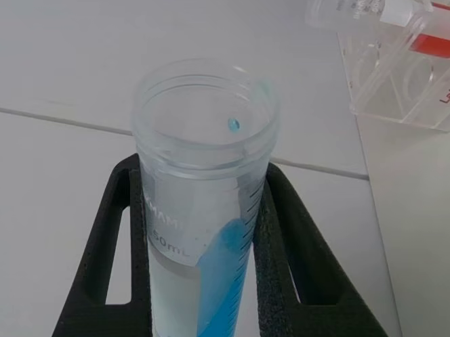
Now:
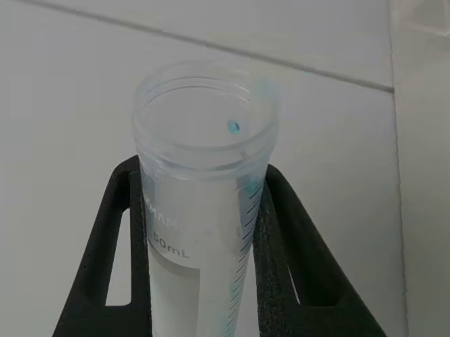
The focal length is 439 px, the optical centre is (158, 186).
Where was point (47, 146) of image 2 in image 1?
[33, 245]
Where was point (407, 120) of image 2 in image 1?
[384, 204]
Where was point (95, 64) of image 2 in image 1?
[80, 166]
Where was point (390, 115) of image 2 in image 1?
[368, 200]
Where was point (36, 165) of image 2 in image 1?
[22, 264]
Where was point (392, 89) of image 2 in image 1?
[367, 177]
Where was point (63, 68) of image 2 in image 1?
[50, 170]
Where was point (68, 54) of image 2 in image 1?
[55, 158]
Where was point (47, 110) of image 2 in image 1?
[34, 210]
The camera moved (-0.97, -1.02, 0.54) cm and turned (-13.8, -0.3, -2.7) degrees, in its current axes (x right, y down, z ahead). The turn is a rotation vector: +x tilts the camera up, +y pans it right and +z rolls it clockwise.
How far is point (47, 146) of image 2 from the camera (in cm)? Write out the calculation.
In image 1: (33, 245)
Lens distortion: small
Corrected for the turn = (33, 245) rotated by (13.8, 0.3, 2.7) degrees = (36, 133)
Shift in y = 133 - 146 = -13 px
Pixels from centre = 133 - 186 = -53 px
Depth = (focal length · move down - pixels from centre · move ahead) / shift = (439 · (-1.02) - (-53) · 0.54) / (-13) = (-447.78 - (-28.62)) / (-13) = -419.16 / (-13) = 32.2 cm
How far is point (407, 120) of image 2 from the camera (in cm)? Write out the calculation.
In image 1: (384, 204)
Lens distortion: small
Corrected for the turn = (384, 204) rotated by (13.8, 0.3, 2.7) degrees = (392, 108)
Shift in x = 392 - 407 = -15 px
Pixels from centre = 392 - 158 = 234 px
Depth = (focal length · move right - pixels from centre · move ahead) / shift = (439 · (-0.97) - 234 · 0.54) / (-15) = (-425.83 - 126.36) / (-15) = -552.19 / (-15) = 36.8 cm
